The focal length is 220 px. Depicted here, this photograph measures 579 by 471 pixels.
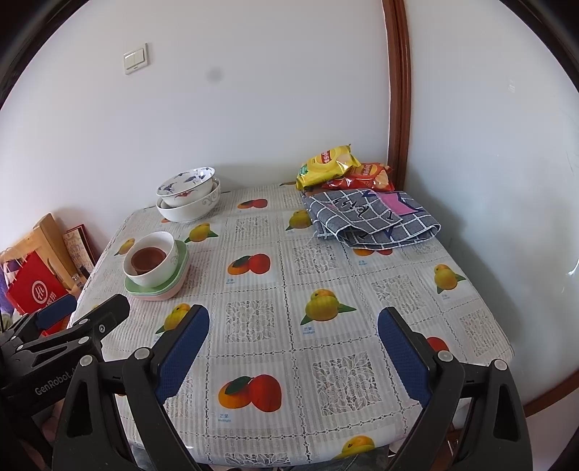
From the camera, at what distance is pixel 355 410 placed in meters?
0.212

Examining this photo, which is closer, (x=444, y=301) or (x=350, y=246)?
(x=444, y=301)

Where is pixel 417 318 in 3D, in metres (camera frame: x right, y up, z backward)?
(0.195, -0.112, -0.300)

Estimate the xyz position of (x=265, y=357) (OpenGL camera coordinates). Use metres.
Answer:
(-0.039, -0.152, -0.278)

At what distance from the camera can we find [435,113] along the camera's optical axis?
1.482ft

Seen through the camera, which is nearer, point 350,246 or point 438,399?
point 438,399

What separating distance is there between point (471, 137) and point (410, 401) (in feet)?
1.845

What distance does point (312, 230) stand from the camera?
49.3 centimetres

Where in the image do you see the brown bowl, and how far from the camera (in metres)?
(147, 258), 0.364 metres

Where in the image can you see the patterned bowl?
(186, 185)

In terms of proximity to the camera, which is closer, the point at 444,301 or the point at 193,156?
the point at 444,301

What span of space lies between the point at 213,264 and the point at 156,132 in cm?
48.8

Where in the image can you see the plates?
(159, 292)

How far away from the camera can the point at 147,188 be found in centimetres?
63.4

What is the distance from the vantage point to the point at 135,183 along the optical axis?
0.612 metres

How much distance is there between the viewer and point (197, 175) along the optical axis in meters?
0.619

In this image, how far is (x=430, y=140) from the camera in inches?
20.40

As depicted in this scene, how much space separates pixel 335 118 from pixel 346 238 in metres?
0.432

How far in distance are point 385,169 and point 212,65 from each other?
1.921 feet

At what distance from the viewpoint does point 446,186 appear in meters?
0.506
